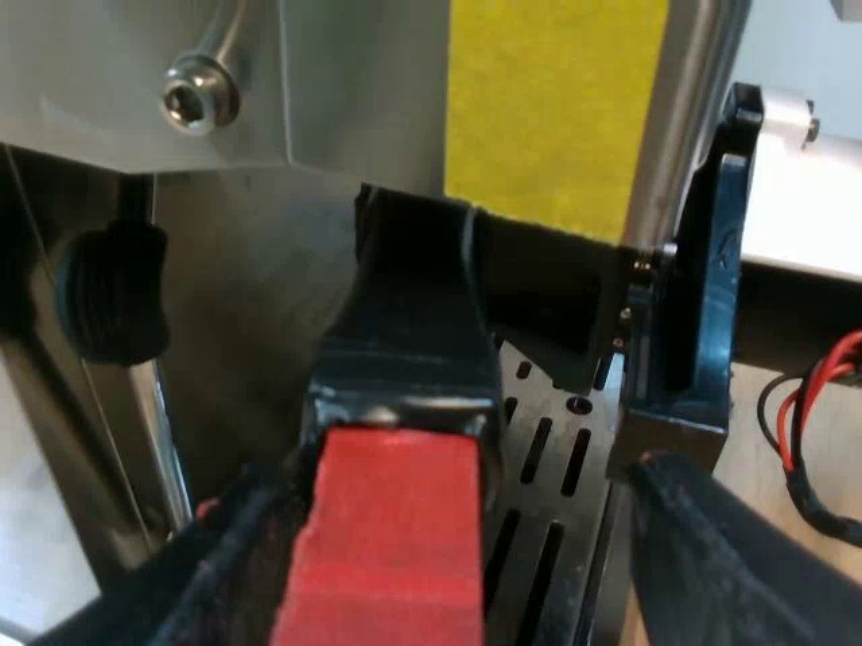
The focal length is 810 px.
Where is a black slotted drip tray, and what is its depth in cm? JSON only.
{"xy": [539, 464], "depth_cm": 30.6}
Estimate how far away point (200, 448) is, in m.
0.227
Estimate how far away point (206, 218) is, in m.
0.199
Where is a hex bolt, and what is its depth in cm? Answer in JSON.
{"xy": [200, 97], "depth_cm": 11.5}
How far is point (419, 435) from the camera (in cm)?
10.6
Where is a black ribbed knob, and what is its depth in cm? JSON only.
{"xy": [115, 290], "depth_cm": 16.4}
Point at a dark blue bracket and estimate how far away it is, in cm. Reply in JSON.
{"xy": [707, 296], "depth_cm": 17.0}
